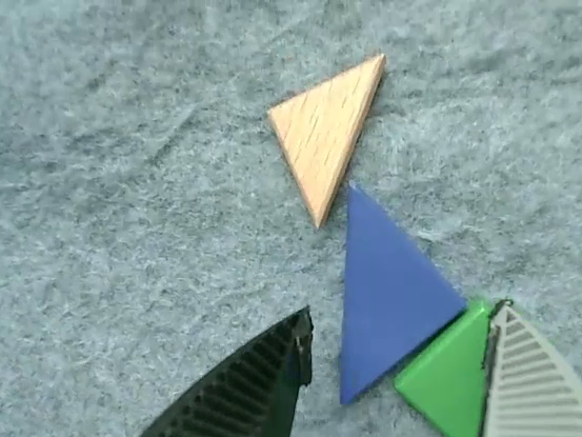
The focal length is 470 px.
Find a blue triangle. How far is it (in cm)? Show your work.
Position in the image: (398, 300)
Endpoints: (344, 294), (463, 299)
Size in the image = √((463 - 344)² + (299 - 294)²) = 119 px
True size ≈ 3.3 cm
Depth = focal length × true size / size in the image = 470 × 3.3 / 119 = 13.0 cm
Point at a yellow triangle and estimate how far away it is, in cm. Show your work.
Position in the image: (317, 123)
Endpoints: (270, 110), (354, 142)
Size in the image = √((354 - 270)² + (142 - 110)²) = 90 px
True size ≈ 2.4 cm
Depth = focal length × true size / size in the image = 470 × 2.4 / 90 = 12.5 cm
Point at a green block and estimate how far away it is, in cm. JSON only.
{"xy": [440, 383], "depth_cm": 13.5}
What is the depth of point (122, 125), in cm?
13.8
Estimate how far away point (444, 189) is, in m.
0.132
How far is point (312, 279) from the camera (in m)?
0.142
